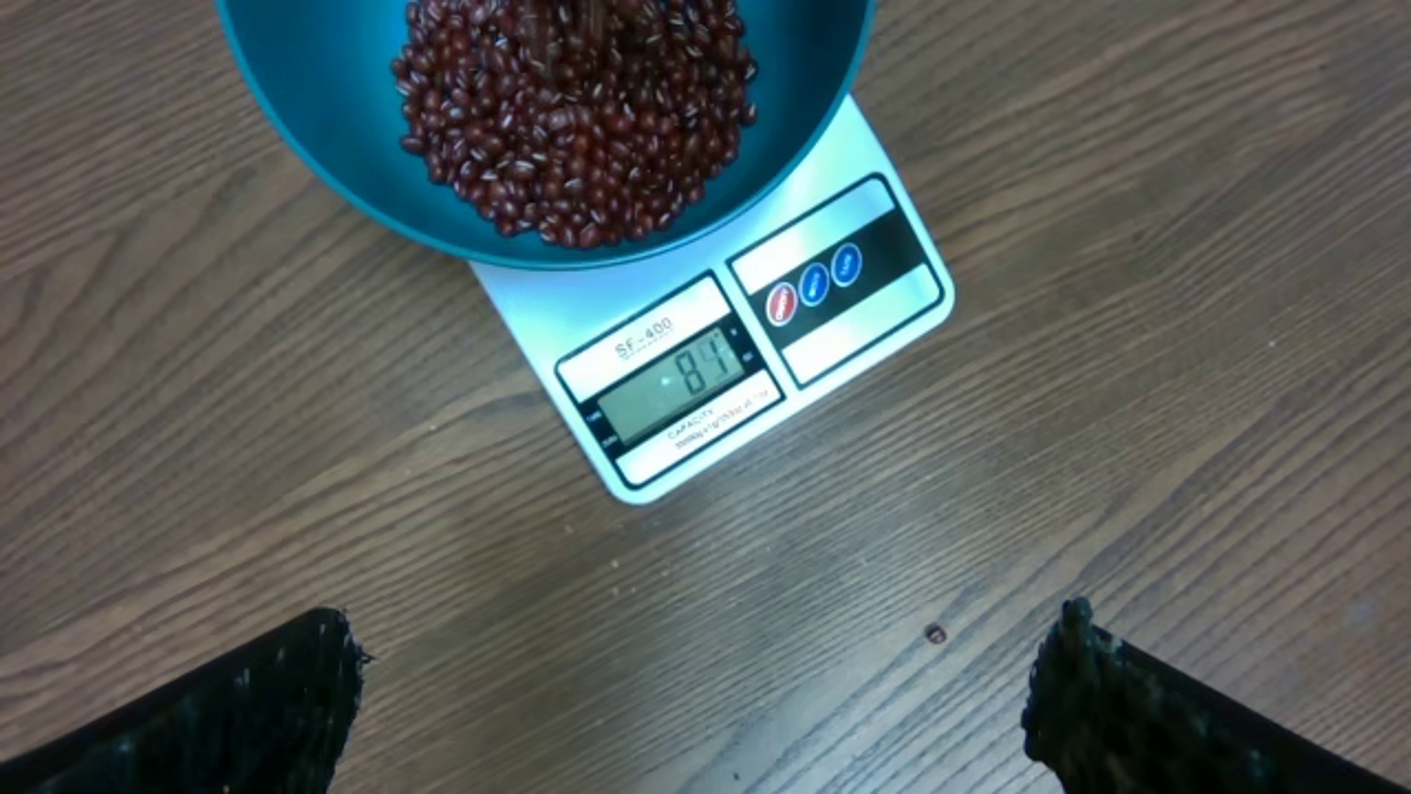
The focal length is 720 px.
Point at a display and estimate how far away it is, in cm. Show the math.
Location: (697, 367)
Edges: (612, 423), (732, 348)
Size in the image = √((732 - 612)² + (423 - 348)²) = 142 px
Physical size ≈ 5.2 cm
Depth = focal length × physical size / size in the image = 720 × 5.2 / 142 = 26.4 cm
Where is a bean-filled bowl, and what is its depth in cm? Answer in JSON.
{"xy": [556, 133], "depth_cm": 22.2}
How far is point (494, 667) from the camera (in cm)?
27.6
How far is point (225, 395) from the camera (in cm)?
27.1
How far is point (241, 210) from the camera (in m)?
0.27
